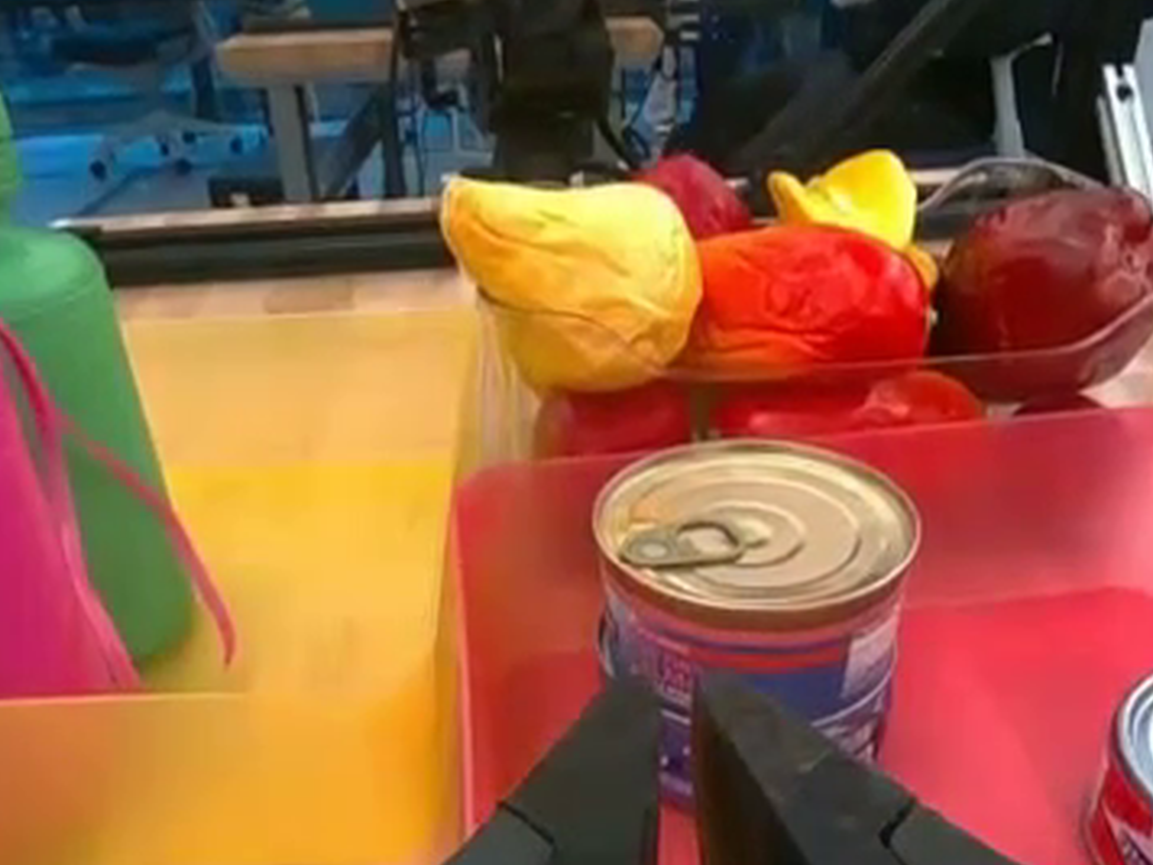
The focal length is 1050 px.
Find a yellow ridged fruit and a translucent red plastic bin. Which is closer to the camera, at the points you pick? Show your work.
Yellow ridged fruit: pixel (574, 254), depth ≈ 32.4 cm
Translucent red plastic bin: pixel (1144, 542), depth ≈ 35.9 cm
Comparison: 32.4 < 35.9
Closer: yellow ridged fruit
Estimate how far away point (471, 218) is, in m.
0.322
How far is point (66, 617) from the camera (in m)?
0.281
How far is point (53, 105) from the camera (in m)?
4.252
